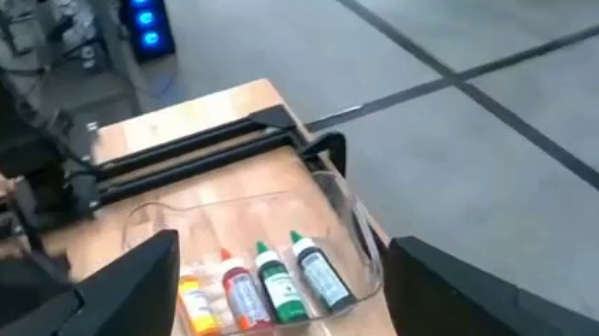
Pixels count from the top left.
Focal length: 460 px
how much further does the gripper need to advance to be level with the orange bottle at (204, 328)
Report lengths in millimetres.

300

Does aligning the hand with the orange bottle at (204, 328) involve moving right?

no

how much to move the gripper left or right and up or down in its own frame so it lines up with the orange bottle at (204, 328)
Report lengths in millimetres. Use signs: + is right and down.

(-50, 269)

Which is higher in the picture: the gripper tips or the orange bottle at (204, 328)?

the gripper tips

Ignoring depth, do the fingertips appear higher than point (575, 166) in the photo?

no

